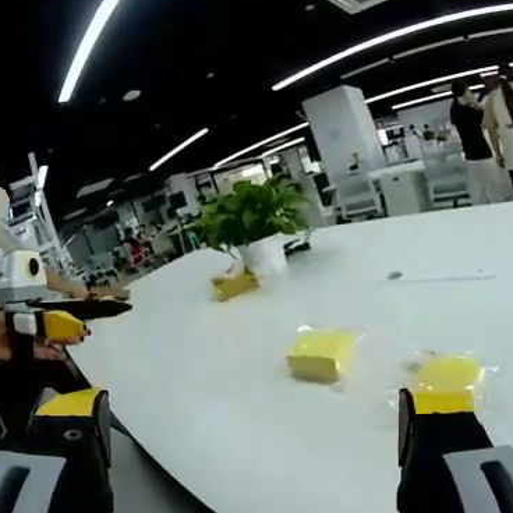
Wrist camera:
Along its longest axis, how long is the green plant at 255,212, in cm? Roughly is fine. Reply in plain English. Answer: At full length, the green plant at 255,212 measures close to 36 centimeters.
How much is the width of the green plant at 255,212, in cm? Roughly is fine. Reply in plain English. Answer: The green plant at 255,212 measures 19 centimeters across.
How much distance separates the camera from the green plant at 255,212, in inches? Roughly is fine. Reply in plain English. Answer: Along the camera's viewing axis, the green plant at 255,212 is 36 inches out.
